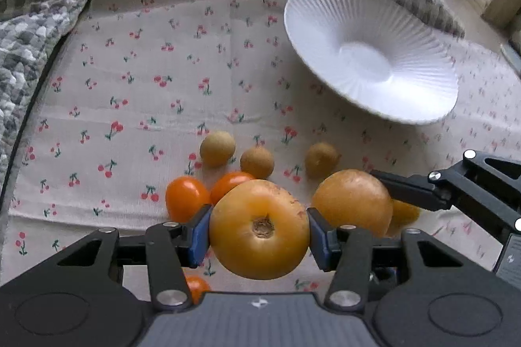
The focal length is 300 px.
**Question:** Tell me if the big yellow-orange fruit at (258, 226) would slide into a 7 cm opening without touching the sides. Answer yes or no.
**Answer:** yes

**Question:** Estimate how far from the lens the cherry-print cloth is. [centimeters]
**Answer:** 27.3 cm

**Question:** Distance from the big yellow-orange fruit at (258, 226) to the white ribbed plate at (357, 39) (centimeters)?
**Answer:** 29.0 cm

